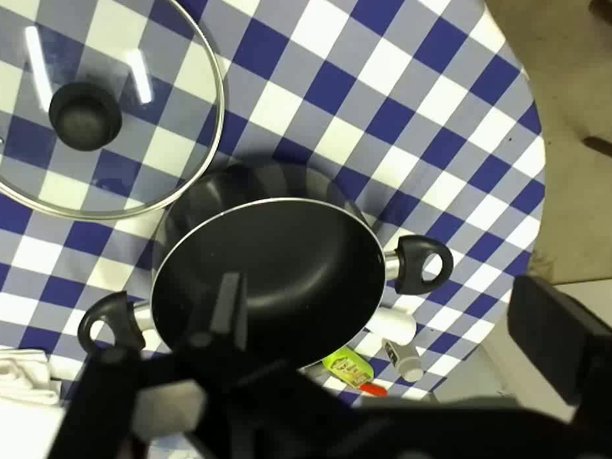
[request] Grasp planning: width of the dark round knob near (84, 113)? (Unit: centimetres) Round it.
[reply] Maybe 6 centimetres.
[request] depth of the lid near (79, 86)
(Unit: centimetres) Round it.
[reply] 41 centimetres.
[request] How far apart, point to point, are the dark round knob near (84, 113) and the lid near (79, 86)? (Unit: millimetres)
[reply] I get 33 millimetres.
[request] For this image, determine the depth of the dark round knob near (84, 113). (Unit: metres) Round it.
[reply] It's about 0.40 metres away.
